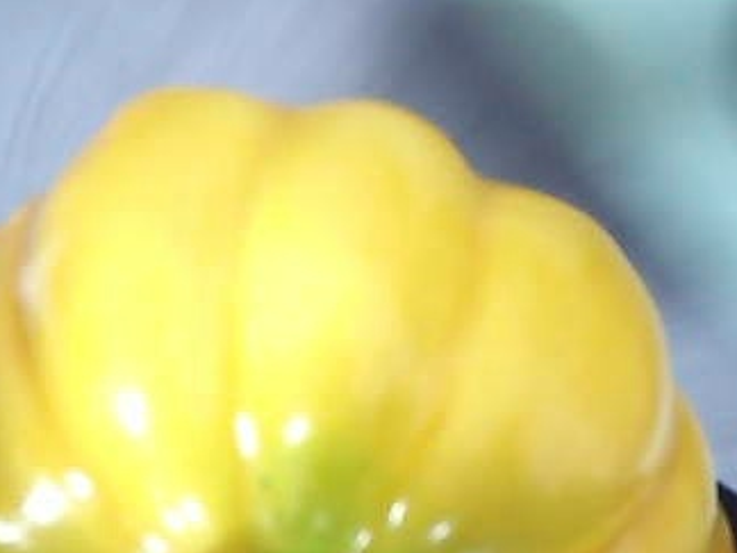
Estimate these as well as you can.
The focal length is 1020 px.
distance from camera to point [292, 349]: 0.08 m.
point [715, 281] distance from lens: 0.21 m.
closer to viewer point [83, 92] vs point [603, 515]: Point [603, 515].
